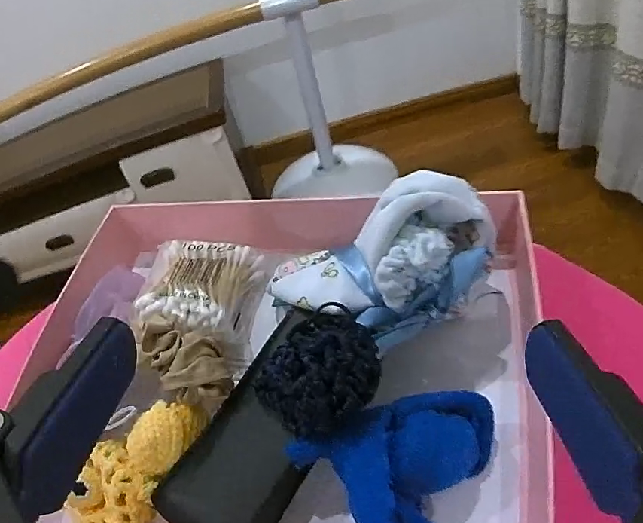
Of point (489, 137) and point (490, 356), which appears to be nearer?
point (490, 356)

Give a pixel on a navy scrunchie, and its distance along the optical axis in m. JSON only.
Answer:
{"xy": [318, 369], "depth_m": 0.183}

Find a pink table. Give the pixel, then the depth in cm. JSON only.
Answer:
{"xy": [635, 339], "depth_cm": 21.4}

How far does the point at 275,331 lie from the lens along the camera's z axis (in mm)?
240

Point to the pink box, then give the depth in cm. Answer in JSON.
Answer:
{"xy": [524, 258], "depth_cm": 22.9}

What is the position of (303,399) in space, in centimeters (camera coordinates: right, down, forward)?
(-0.8, 5.7, 18.8)

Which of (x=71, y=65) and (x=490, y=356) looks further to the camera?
(x=71, y=65)

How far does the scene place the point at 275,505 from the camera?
18.9 centimetres

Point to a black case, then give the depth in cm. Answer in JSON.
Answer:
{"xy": [232, 467], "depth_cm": 19.6}

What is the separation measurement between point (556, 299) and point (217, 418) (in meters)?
0.195

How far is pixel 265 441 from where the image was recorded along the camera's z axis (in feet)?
0.663

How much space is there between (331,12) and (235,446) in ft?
4.380

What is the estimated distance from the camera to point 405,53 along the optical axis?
1405 millimetres

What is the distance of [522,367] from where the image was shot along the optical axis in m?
0.221

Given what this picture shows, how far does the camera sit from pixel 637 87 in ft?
2.767

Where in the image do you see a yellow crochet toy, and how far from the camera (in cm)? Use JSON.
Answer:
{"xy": [138, 467], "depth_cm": 19.4}

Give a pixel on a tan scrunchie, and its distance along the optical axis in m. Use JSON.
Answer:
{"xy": [183, 358], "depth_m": 0.215}

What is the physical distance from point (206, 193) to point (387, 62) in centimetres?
74.0

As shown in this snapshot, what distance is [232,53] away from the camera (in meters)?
1.240

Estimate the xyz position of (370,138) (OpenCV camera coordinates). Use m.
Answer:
(0.169, -0.418, 1.542)

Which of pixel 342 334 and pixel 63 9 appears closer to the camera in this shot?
pixel 342 334

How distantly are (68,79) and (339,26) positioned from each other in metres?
0.816

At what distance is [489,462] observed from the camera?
0.196m
